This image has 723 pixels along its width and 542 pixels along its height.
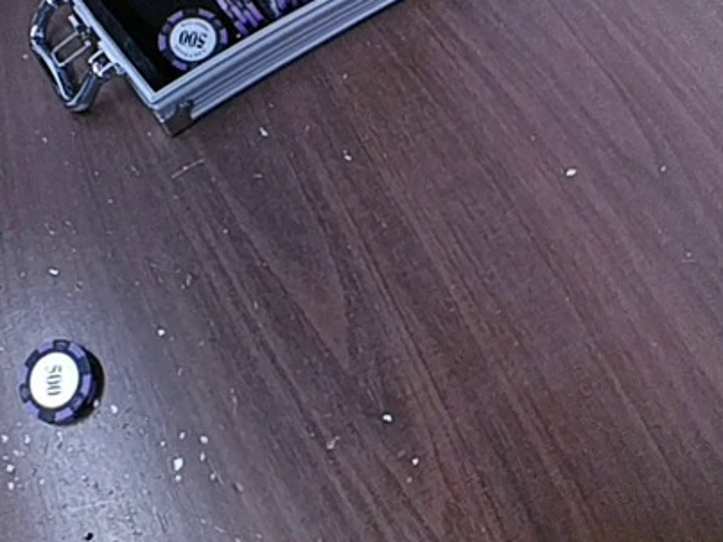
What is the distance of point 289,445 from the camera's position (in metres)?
0.245

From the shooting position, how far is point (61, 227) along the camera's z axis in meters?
0.295

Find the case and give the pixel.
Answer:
(309, 24)

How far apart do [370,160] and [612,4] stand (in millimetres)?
200

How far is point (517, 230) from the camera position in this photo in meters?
0.280

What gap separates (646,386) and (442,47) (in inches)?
8.33

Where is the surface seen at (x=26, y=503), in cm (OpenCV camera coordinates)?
(-15.2, 10.8, 23.6)

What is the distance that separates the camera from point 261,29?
30.2cm

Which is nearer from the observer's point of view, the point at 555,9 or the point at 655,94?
the point at 655,94

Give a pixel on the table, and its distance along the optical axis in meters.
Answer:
(452, 288), 0.270 meters

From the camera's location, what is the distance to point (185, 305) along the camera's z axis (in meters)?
0.273

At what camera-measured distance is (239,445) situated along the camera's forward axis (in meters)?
0.245

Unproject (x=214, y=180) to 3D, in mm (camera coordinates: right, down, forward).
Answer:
(-74, -46, 301)

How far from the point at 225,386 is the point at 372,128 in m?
0.149

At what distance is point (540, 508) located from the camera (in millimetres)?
229

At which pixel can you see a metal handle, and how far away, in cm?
(61, 76), 32.6 cm

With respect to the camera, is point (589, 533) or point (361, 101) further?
point (361, 101)

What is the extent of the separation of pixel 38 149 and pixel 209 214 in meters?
0.125

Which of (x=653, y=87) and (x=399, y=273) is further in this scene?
(x=653, y=87)

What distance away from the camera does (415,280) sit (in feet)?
0.893
